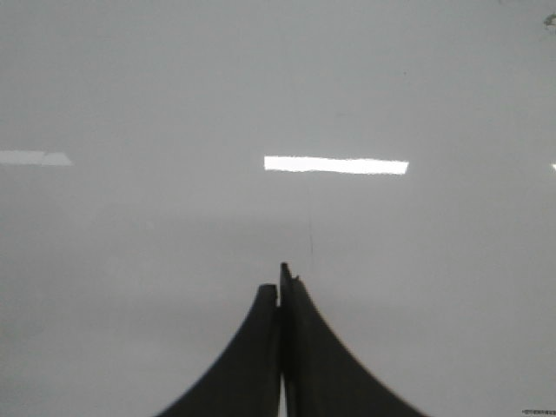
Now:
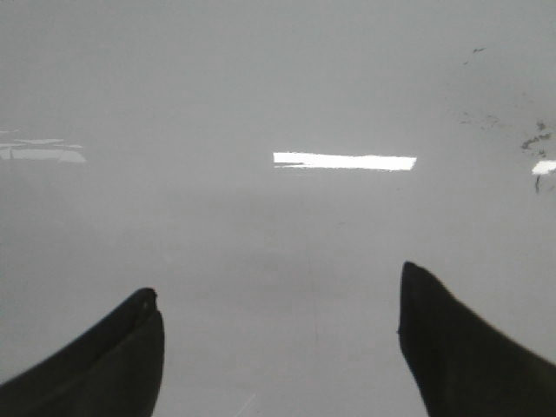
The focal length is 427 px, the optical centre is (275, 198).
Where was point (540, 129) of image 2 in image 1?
out of view
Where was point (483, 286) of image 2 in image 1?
[505, 184]
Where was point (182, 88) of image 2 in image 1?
out of view
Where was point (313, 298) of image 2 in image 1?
[308, 204]
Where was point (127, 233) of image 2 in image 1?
[89, 132]
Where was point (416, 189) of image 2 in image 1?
[426, 73]
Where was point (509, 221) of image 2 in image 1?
[533, 107]
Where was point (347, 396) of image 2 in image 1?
[349, 320]
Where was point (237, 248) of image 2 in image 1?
[219, 147]
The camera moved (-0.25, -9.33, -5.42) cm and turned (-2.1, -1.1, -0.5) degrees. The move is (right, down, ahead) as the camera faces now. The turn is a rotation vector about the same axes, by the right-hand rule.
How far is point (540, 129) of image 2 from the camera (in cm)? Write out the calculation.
In image 1: out of view, so can't triangulate
Depth ≈ 35.3 cm
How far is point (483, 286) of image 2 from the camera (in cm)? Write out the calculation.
In image 1: (505, 184)
Lens distortion: small
Without the rotation = (505, 184) rotated by (2.1, 1.1, 0.5) degrees = (516, 170)
Shift in y = 170 − 286 = -116 px
Pixels from centre = 170 − 198 = -28 px
Depth = (focal length × move down − pixels from centre × move ahead) / shift = (427 × (-9.33) − (-28) × (-5.42)) / (-116) = (-3983.91 − 151.76) / (-116) = -4135.67 / (-116) = 35.7 cm
